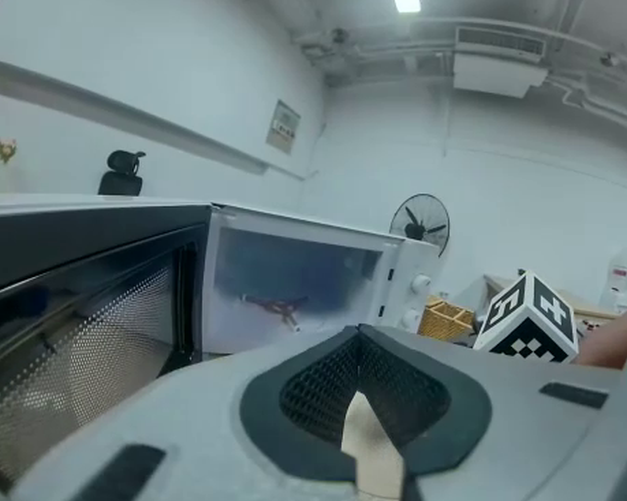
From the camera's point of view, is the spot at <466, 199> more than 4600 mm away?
no
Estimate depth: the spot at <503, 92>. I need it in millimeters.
1309 mm
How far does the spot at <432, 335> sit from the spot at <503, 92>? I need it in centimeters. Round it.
281 cm
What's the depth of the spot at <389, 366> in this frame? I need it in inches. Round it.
3 in
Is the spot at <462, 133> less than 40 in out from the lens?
no
